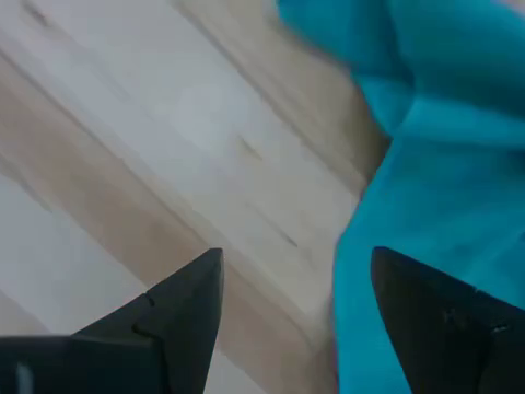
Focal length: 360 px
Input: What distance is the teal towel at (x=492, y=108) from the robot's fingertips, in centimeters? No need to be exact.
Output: Roughly 11 centimeters
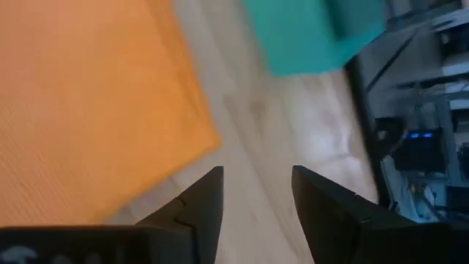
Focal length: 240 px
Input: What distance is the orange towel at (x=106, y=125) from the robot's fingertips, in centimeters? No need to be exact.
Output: Roughly 11 centimeters
